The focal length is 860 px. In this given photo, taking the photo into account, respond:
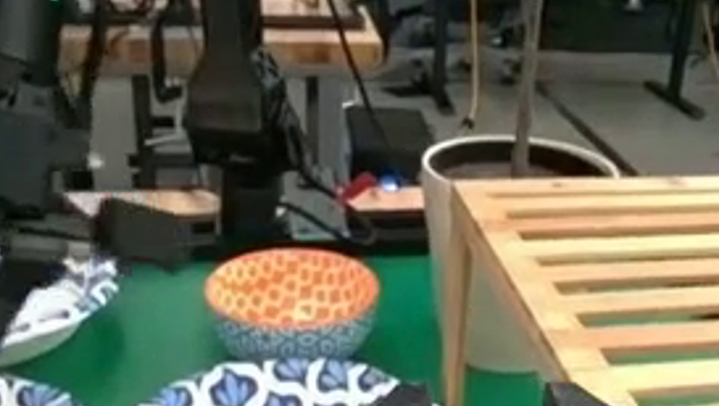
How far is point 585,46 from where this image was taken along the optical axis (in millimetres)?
4090

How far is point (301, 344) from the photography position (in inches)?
19.10

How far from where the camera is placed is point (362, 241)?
0.700 m

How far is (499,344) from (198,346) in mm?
204

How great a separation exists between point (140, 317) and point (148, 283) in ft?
0.170

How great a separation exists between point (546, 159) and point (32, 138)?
1.123ft

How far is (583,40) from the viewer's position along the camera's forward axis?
4081mm

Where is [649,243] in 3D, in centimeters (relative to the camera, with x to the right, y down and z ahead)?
(12.1, 1.7, 34.9)

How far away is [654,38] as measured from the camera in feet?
13.180

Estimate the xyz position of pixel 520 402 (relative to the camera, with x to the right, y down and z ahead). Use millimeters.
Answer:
(100, 122, 513)

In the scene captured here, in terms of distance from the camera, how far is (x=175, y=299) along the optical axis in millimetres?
645

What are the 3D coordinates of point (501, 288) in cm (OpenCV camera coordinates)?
(5.7, 3.4, 33.9)

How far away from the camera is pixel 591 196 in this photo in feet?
1.326

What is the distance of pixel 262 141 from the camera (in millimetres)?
687

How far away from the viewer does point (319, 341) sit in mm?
487
